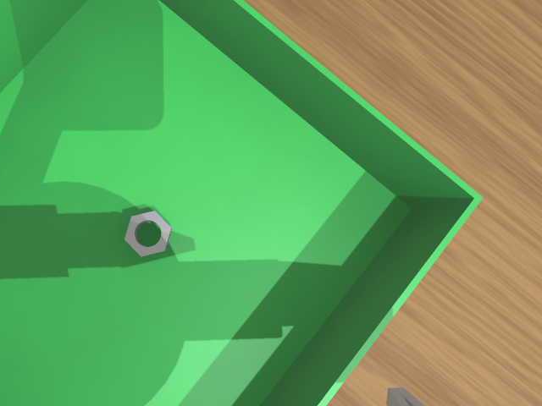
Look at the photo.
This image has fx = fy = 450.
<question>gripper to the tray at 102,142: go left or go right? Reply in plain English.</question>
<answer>My answer: left.</answer>
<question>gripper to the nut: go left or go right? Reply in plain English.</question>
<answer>My answer: left.</answer>
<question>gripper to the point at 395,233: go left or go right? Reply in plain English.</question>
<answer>My answer: right.</answer>
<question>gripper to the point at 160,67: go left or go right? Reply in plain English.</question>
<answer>My answer: left.</answer>
